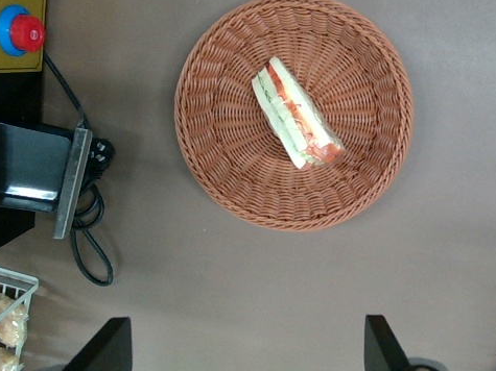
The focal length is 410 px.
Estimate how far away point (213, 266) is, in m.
0.609
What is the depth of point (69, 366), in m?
0.108
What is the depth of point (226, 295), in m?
0.620
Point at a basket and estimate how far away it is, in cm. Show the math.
Position in the image: (338, 55)
Endpoints: (210, 28), (378, 196)
Apparent size = √((378 - 210)² + (196 - 28)²) = 238 px
Real size ≈ 29.5 cm
Depth = focal length · real size / apparent size = 410 · 29.5 / 238 = 50.8 cm
